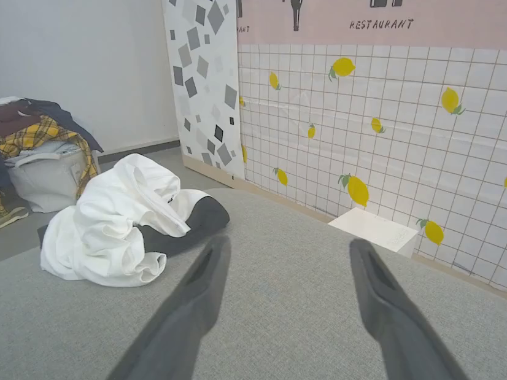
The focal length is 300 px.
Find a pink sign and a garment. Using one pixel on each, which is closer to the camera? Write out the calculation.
Pink sign: at (495, 23), depth ≈ 56.6 cm
Garment: at (135, 196), depth ≈ 34.9 cm
Compare the depths: 34.9 < 56.6
Closer: garment
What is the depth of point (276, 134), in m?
1.088
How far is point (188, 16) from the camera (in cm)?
119.8
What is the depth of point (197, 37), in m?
1.203
